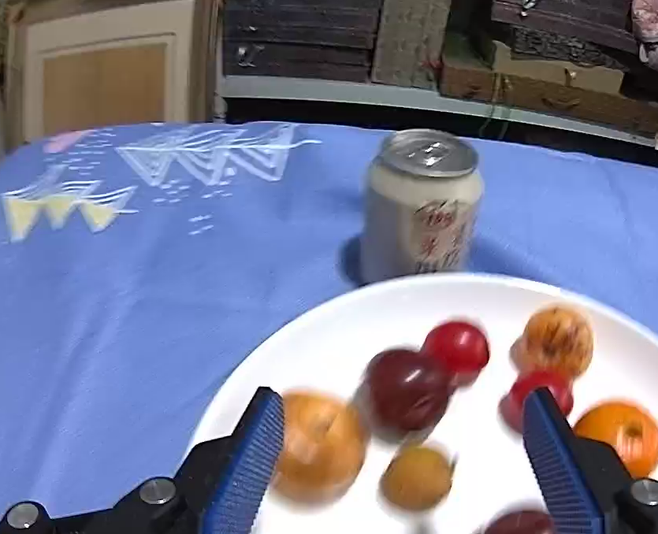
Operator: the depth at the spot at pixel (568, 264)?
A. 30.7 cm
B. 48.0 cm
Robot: A.
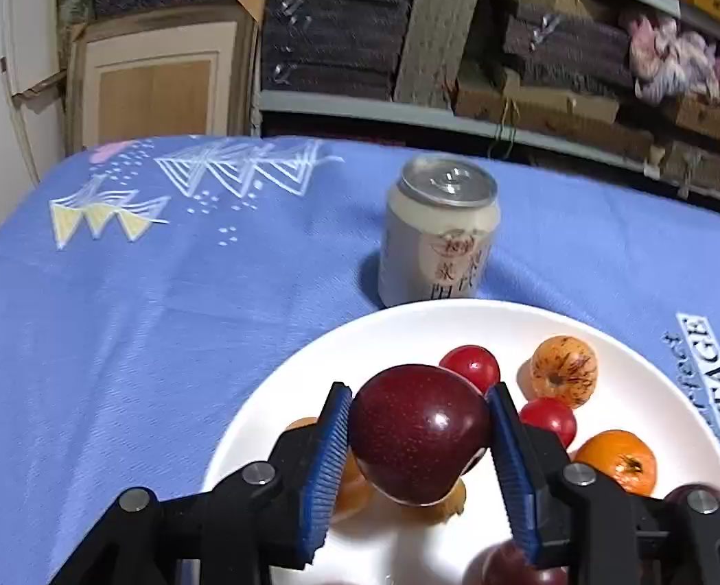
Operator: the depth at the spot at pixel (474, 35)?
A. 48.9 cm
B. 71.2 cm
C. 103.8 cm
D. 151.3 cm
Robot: C.
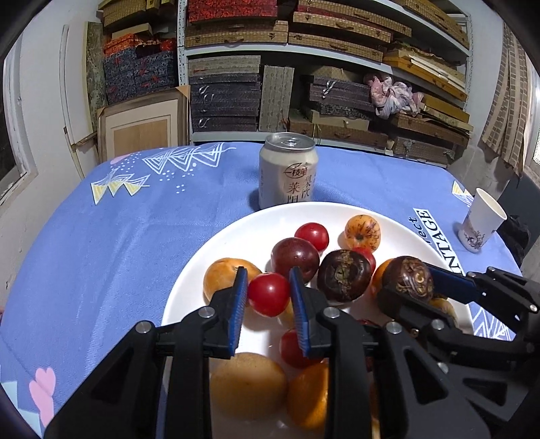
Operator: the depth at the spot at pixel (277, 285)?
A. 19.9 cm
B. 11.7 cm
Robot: B.
